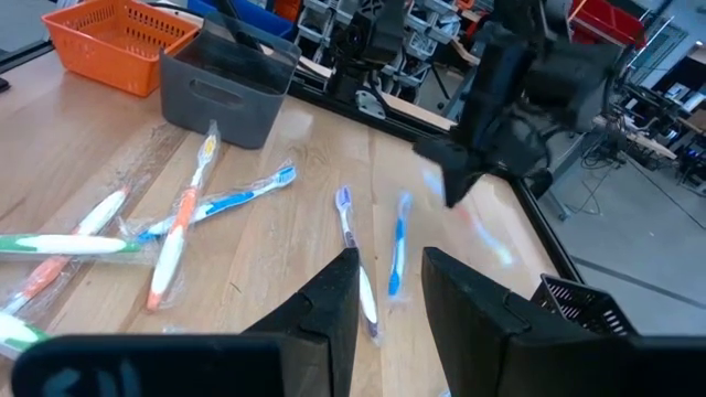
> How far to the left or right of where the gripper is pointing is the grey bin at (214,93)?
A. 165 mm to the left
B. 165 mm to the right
A
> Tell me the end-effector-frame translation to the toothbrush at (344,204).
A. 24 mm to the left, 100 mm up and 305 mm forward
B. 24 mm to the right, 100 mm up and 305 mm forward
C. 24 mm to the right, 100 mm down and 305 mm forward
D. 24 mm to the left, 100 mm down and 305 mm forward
D
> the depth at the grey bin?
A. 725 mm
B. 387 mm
B
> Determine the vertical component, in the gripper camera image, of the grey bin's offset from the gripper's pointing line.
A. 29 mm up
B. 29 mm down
A
